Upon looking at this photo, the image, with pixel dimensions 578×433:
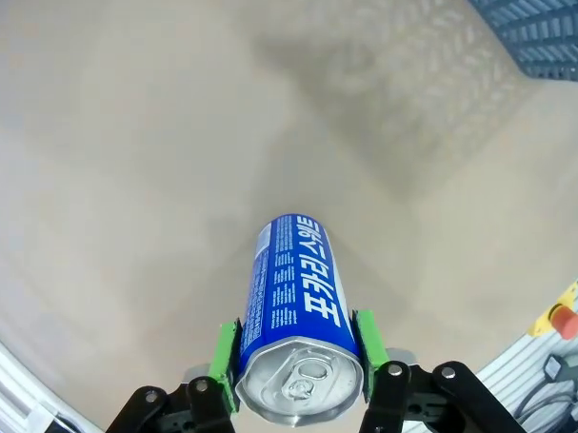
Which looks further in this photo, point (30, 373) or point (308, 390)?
point (30, 373)

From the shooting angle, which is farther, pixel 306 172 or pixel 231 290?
pixel 231 290

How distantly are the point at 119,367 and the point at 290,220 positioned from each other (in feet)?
0.749

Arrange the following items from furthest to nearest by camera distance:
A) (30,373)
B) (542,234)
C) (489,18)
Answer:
(30,373) > (542,234) > (489,18)

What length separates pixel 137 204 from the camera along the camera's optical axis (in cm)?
23.9

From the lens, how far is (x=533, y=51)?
6.97 inches

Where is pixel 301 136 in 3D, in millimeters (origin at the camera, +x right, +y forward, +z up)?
(8, 227, 54)

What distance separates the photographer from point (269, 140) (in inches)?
8.97

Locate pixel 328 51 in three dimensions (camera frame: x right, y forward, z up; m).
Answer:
(0.026, 0.211, 0.110)

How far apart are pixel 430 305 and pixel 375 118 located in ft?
0.512

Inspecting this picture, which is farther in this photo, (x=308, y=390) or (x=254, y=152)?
(x=254, y=152)

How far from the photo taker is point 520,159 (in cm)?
22.8

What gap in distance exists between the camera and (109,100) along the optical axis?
218mm

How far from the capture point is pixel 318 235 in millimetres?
202

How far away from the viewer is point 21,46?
20.1cm

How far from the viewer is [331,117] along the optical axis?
22.4cm

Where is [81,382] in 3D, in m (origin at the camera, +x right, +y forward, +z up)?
(-0.223, 0.291, -0.173)

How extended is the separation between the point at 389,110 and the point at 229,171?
0.118 meters

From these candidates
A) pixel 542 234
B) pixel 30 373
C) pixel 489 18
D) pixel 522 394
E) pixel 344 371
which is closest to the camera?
pixel 344 371

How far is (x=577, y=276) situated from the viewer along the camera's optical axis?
0.256m

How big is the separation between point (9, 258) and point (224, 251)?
22.0 centimetres

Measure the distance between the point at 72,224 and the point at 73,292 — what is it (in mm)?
65

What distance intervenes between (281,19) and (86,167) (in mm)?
178
